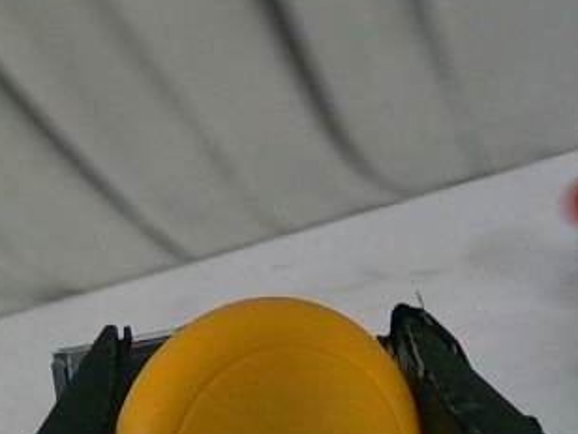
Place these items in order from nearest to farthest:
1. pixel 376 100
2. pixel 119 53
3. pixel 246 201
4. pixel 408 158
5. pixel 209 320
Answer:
pixel 209 320 < pixel 119 53 < pixel 376 100 < pixel 408 158 < pixel 246 201

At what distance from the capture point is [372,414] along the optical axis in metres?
0.09

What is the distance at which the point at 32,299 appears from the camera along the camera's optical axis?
0.64 m

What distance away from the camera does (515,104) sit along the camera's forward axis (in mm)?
463

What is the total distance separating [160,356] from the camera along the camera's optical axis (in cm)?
8.2

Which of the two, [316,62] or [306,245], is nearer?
[316,62]

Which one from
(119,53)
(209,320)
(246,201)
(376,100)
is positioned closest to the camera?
(209,320)

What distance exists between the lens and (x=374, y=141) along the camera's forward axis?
0.48m

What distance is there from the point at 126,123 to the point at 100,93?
2.8 centimetres

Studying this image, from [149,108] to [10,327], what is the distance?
12.00 inches

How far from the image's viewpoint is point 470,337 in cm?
44.2

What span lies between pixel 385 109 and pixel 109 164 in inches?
7.21

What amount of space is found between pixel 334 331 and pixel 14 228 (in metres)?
0.52

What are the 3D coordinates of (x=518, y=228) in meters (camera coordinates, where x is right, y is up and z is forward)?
(0.137, -0.006, 0.480)

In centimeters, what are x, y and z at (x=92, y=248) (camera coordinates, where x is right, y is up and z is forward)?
(-15.4, -2.5, 57.4)

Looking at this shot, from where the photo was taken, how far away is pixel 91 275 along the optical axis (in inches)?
23.86

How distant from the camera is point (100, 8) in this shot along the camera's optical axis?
1.327 feet

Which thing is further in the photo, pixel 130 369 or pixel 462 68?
pixel 462 68

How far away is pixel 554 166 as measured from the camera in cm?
50.1

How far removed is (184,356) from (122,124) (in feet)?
1.33

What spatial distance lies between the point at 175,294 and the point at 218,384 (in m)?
0.51

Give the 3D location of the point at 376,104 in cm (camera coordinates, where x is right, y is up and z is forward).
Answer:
(5.1, 6.8, 45.7)

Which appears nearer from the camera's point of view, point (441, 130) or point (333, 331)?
point (333, 331)
